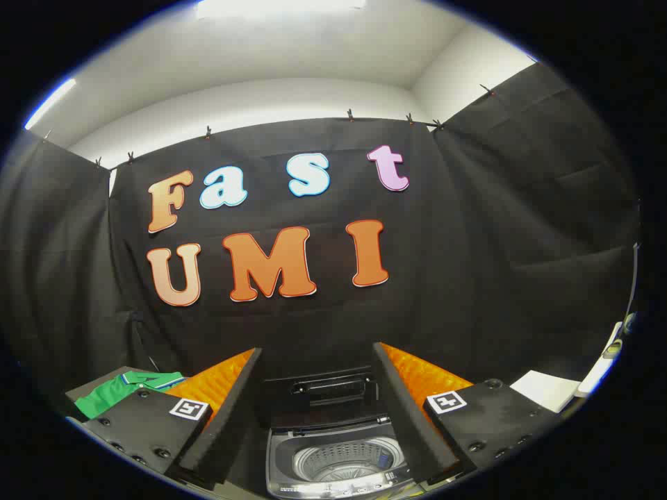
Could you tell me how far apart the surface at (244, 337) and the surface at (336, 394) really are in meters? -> 0.636m
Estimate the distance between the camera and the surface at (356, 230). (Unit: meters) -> 1.036m
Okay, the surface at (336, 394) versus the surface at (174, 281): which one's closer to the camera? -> The surface at (336, 394)
